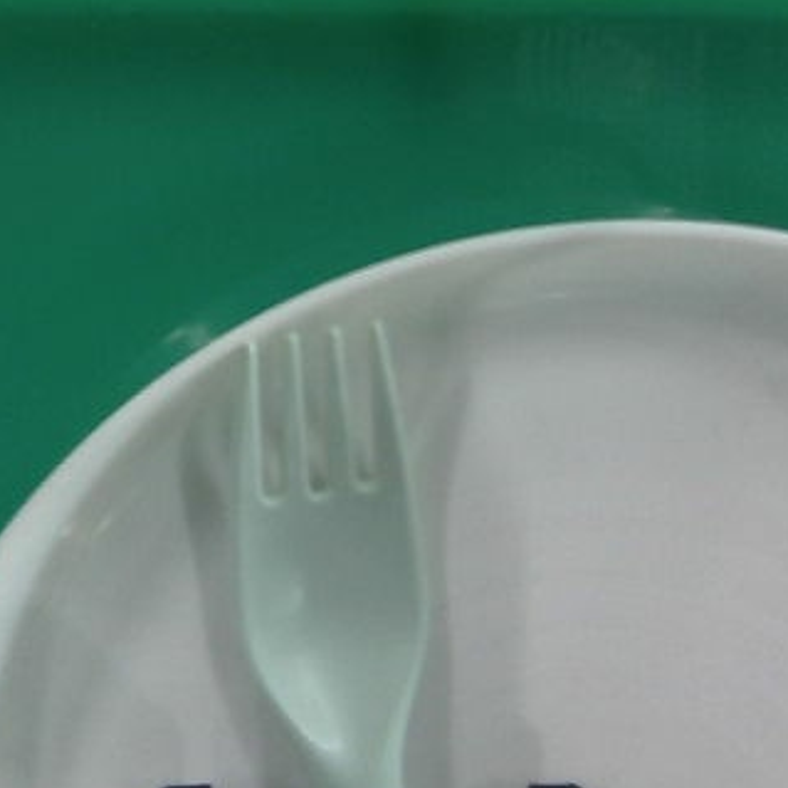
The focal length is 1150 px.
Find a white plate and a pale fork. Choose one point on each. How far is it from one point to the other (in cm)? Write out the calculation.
White plate: pixel (732, 497), depth ~ 15.1 cm
Pale fork: pixel (332, 608), depth ~ 14.8 cm
Gap in the image plane ~ 5.4 cm
Depth gap = 15.1 - 14.8 = 0.3 cm
Distance = sqrt(gap in the image plane**2 + depth gap**2) = sqrt(5.4**2 + 0.3**2) = 5.4 cm
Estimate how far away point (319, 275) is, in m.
0.15
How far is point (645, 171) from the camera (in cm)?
15.3
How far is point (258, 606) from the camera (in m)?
0.15
